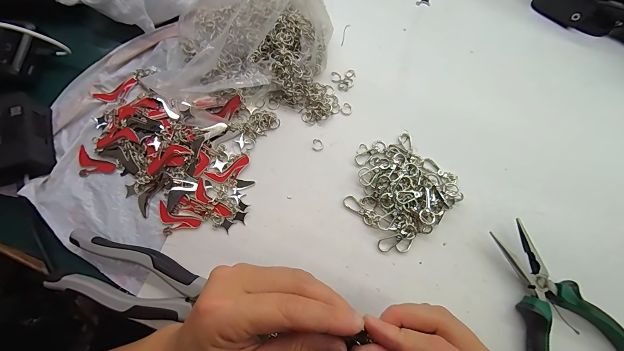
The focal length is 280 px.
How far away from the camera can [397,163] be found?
28.6 cm

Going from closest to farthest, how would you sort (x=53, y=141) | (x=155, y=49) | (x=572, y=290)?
(x=572, y=290) < (x=53, y=141) < (x=155, y=49)

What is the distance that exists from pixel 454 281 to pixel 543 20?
0.355 m

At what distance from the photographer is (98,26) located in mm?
328

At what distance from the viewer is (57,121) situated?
0.977ft

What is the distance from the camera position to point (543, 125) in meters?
0.307

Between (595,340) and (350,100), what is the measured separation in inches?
12.89

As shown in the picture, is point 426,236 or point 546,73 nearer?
point 426,236

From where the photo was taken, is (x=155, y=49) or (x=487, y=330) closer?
(x=487, y=330)

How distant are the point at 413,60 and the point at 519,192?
0.622 feet

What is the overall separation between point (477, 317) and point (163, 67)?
1.364 feet

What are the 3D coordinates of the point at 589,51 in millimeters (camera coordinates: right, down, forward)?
(346, -155, 346)

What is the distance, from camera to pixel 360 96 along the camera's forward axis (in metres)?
0.320

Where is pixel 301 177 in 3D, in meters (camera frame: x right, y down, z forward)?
(-0.011, 0.002, 0.292)

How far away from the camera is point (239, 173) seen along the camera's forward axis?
0.287 meters

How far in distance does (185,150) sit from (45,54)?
0.640 feet

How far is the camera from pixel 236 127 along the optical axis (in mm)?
300

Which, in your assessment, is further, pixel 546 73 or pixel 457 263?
pixel 546 73

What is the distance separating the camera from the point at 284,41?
0.300 meters

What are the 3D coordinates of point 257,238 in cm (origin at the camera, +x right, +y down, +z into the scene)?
(-5.3, 6.2, 27.3)

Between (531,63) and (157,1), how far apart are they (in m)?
0.430

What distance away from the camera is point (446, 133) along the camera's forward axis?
0.998 feet

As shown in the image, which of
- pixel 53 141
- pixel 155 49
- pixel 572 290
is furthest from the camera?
pixel 155 49
